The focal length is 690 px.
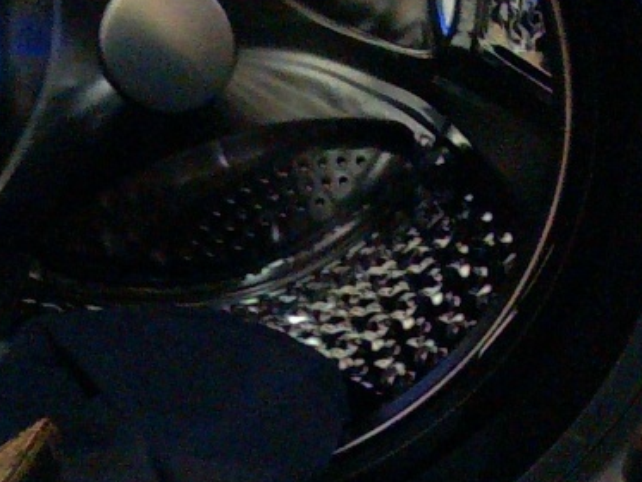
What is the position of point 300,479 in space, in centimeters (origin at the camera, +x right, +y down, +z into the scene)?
(-0.9, 10.9, 30.5)

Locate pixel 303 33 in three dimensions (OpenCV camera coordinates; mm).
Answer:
(-16, -177, 613)

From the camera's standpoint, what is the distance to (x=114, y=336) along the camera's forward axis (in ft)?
1.084

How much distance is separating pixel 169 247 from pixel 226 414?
0.392 meters

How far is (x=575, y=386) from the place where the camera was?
0.904 feet

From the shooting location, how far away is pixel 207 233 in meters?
0.679

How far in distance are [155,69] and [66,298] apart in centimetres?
22.2

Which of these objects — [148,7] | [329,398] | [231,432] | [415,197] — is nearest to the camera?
[231,432]

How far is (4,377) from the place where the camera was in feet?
1.010

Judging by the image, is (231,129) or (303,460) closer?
(303,460)

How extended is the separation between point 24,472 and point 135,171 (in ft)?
1.893

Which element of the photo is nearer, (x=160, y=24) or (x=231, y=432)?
(x=231, y=432)

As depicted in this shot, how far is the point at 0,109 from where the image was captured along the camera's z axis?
1.868 ft

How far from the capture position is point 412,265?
618mm

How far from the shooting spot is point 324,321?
634 millimetres

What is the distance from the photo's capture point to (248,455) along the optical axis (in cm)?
28.9

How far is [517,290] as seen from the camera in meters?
0.334

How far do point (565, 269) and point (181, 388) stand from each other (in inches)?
6.97

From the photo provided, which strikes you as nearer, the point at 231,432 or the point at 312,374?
the point at 231,432

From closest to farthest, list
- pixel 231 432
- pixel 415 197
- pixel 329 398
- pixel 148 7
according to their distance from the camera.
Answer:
pixel 231 432, pixel 329 398, pixel 148 7, pixel 415 197

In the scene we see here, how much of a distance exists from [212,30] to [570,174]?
369mm

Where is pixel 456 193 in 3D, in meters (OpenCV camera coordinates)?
(0.119, -0.040, 0.624)

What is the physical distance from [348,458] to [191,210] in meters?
0.370
